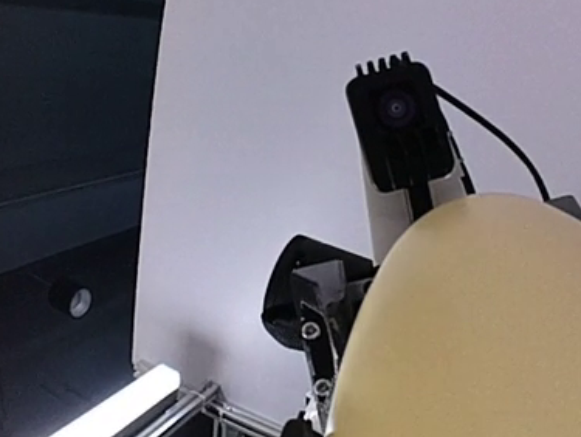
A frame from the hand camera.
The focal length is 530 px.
**Need depth of pixel (8, 278) from the camera.
A) 9.8 ft
B) 41.4 ft
C) 20.1 ft**
A) 9.8 ft

**ok so pixel (124, 152) and pixel (45, 178), which one is further away from the camera in this shot
A) pixel (124, 152)
B) pixel (45, 178)**
A) pixel (124, 152)

**Taking 1.3 ft as the threshold, is pixel (185, 168) beyond it from the camera?
A) Yes
B) No**
A) Yes

**In the actual world, pixel (149, 296) is how far from pixel (45, 178)?
A) 8.1 ft
B) 4.9 ft**
A) 8.1 ft

**What distance is pixel (28, 169) from the camera at?
A) 9.8 ft
B) 15.8 ft
C) 25.6 ft**
A) 9.8 ft

**What depth does the camera see pixel (25, 143) at?
A) 19.2 ft
B) 38.4 ft
C) 76.8 ft
D) 9.6 ft**
D) 9.6 ft

**how far is pixel (8, 278) from pixel (185, 168) in real life
A) 5.3 ft
B) 8.7 ft**
B) 8.7 ft

**Looking at this photo, what's the depth of pixel (149, 296)?
A) 8.5 ft
B) 3.3 ft
C) 5.3 ft
D) 2.1 ft**
B) 3.3 ft

